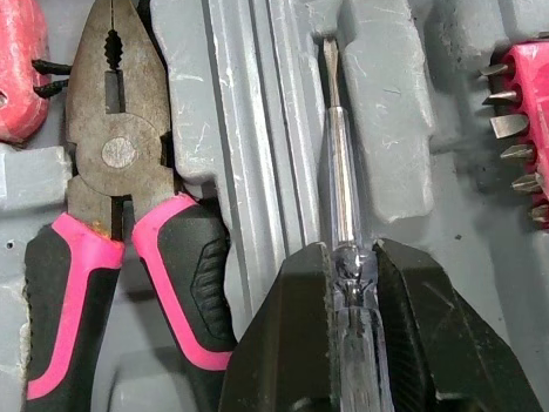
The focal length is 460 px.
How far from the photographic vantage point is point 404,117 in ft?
0.38

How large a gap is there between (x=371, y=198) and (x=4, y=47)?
0.336 ft

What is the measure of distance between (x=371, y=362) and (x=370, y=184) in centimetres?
4.2

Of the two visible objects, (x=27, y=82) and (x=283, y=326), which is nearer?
(x=283, y=326)

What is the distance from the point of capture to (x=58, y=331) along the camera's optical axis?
0.11 meters

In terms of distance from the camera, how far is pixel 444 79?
4.81 inches

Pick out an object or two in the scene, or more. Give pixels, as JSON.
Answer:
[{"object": "clear-handled screwdriver", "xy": [337, 163]}]

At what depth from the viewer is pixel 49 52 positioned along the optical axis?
0.451ft

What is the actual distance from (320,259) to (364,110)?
4.5cm

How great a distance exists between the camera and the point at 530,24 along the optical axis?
11.1 cm

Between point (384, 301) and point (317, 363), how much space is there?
0.107 ft

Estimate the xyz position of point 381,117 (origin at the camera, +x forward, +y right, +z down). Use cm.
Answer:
(11.6, 2.7, -2.2)

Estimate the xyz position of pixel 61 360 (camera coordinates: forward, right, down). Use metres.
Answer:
(0.110, -0.049, 0.036)

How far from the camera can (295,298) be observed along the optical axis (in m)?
0.08

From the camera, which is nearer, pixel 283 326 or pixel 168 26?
pixel 283 326

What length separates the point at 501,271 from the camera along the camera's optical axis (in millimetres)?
113

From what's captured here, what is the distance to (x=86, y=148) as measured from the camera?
120 mm
